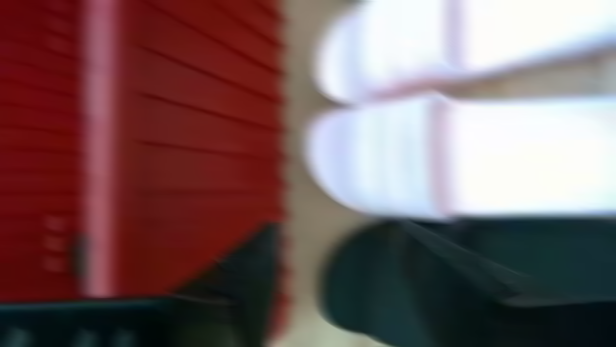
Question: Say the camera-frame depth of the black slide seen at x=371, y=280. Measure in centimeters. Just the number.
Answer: 24.9

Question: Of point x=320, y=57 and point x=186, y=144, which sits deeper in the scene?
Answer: point x=320, y=57

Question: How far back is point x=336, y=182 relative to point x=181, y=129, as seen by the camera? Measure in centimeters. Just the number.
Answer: 6.7

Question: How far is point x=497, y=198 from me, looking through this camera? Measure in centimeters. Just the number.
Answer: 24.5

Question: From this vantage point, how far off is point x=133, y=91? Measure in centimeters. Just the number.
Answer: 18.3

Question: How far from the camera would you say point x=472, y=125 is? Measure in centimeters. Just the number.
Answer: 25.1

